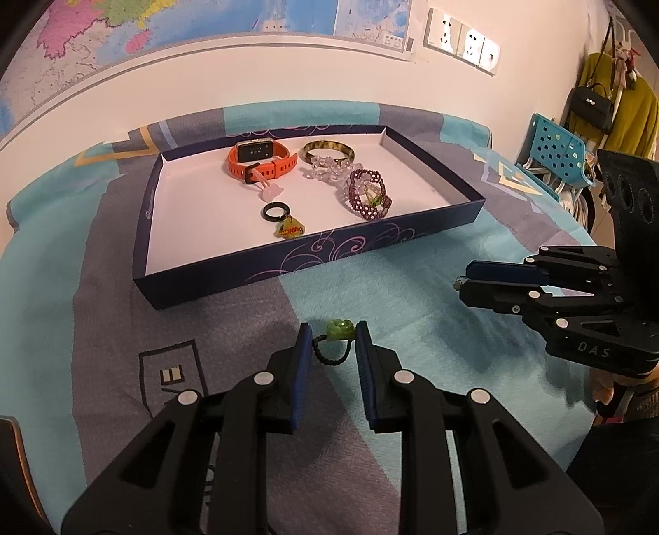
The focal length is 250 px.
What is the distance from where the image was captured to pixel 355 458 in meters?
0.097

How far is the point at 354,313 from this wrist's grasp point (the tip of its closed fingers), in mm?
27

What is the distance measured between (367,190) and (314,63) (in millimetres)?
245

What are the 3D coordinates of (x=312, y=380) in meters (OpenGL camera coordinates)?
(-0.010, -0.060, -0.123)

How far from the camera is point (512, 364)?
0.136m

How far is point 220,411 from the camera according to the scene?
66 millimetres

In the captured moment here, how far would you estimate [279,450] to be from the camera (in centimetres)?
9.6

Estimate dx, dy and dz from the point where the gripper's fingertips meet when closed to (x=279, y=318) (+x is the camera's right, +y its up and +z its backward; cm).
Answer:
(-3.0, 0.4, -1.4)

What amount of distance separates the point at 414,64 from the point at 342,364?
0.487m

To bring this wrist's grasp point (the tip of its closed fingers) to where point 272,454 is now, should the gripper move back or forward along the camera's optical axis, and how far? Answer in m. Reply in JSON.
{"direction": "back", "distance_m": 0.037}

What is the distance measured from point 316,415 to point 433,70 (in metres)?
0.553

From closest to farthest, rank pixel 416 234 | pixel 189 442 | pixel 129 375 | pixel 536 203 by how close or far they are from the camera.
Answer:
1. pixel 189 442
2. pixel 129 375
3. pixel 416 234
4. pixel 536 203

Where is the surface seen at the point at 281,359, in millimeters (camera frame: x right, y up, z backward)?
(-20, -37, -95)

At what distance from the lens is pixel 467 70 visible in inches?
14.43

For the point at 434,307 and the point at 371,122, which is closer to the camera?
the point at 434,307

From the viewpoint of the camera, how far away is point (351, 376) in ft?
0.416

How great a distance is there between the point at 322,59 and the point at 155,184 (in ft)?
0.964

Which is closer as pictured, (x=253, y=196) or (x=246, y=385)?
(x=246, y=385)

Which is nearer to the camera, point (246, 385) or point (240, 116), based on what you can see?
point (246, 385)

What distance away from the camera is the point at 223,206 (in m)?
0.200

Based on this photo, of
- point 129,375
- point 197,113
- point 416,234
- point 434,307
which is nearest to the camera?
point 129,375

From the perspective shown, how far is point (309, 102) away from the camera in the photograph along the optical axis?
32.5cm

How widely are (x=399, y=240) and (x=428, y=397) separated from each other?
0.471 feet

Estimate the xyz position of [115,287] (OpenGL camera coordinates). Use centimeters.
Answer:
(-15.7, -1.6, -13.4)

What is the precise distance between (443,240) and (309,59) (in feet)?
1.040

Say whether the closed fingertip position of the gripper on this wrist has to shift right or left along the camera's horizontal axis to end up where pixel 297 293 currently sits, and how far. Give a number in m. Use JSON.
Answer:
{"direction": "left", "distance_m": 0.021}

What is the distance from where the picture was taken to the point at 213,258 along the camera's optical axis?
0.127 meters
